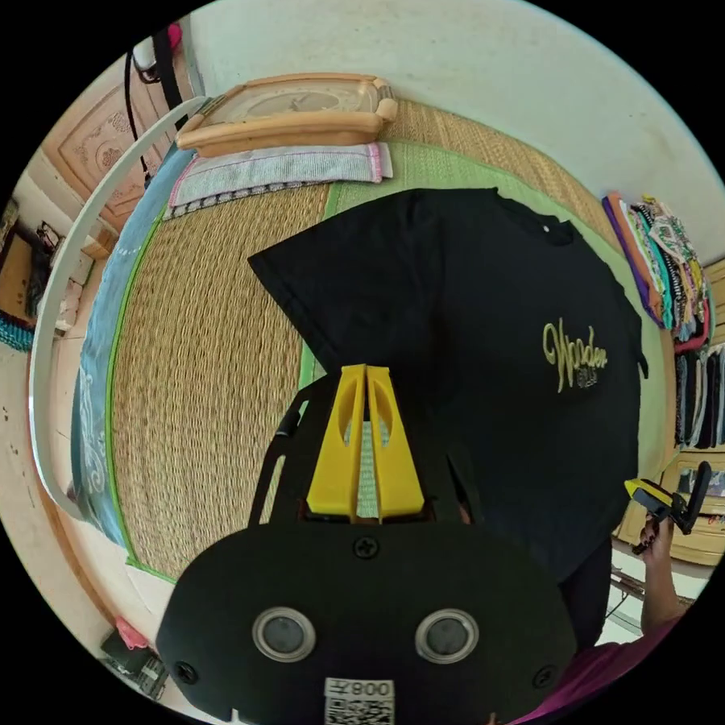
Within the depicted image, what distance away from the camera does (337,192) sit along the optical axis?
13.77 inches

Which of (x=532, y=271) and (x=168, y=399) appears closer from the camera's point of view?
(x=168, y=399)

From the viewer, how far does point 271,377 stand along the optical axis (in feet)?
0.96

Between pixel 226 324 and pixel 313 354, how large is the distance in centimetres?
14.1

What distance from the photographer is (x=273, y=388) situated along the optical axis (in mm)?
291

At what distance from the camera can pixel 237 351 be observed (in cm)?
29.3

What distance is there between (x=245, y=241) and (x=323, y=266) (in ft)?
0.49

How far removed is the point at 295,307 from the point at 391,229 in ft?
0.65

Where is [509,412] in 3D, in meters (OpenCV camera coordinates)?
(0.235, 0.077, 0.310)

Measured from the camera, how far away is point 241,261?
314 mm

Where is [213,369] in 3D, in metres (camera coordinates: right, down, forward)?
(-0.213, 0.007, 0.285)

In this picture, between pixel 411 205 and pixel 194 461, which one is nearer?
pixel 194 461

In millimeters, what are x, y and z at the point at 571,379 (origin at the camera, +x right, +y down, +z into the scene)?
(422, 26, 338)

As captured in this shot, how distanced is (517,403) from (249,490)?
17.00 inches

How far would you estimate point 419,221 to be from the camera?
1.122 ft

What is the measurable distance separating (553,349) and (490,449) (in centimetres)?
23.8

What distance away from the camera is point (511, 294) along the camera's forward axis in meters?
0.34

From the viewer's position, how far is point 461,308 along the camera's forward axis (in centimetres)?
32.5

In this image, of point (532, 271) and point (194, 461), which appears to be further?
point (532, 271)

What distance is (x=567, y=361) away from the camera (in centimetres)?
34.3

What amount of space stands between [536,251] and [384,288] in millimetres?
377
